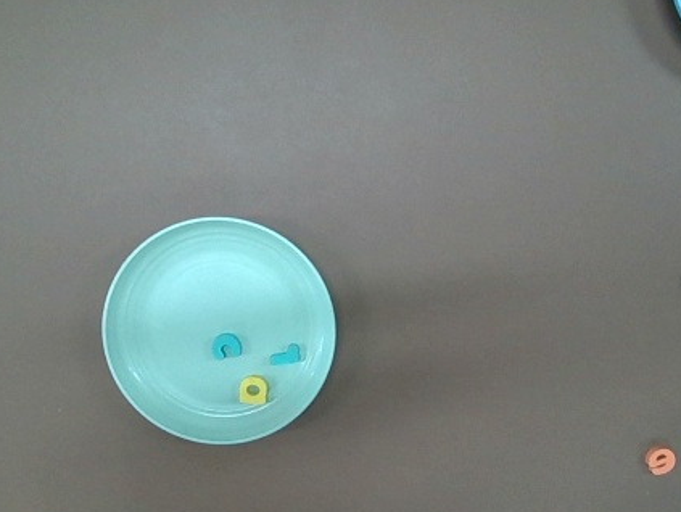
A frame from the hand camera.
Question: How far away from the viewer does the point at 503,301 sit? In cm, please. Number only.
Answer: 56.5

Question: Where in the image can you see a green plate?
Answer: 148,317

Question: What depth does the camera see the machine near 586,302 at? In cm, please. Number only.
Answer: no machine in view

